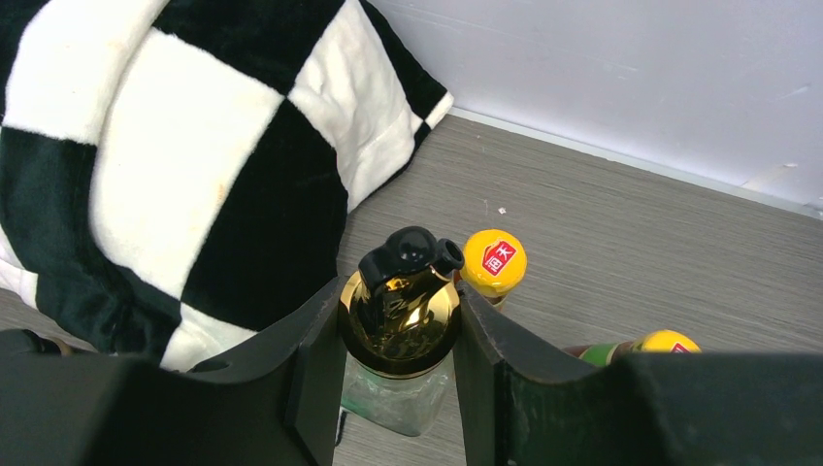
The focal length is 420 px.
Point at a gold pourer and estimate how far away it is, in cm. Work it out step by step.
Position in the image: (398, 310)
Opposite edges: (394, 378), (405, 228)
Apparent size = sqrt((405 - 394)^2 + (378 - 228)^2) = 150 px
Actual size: about 4.3 cm
Depth = focal length * actual size / apparent size = 420 * 4.3 / 150 = 12.0 cm
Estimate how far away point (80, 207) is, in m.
0.241
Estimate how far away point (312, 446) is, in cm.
8.2
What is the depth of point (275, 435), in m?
0.063
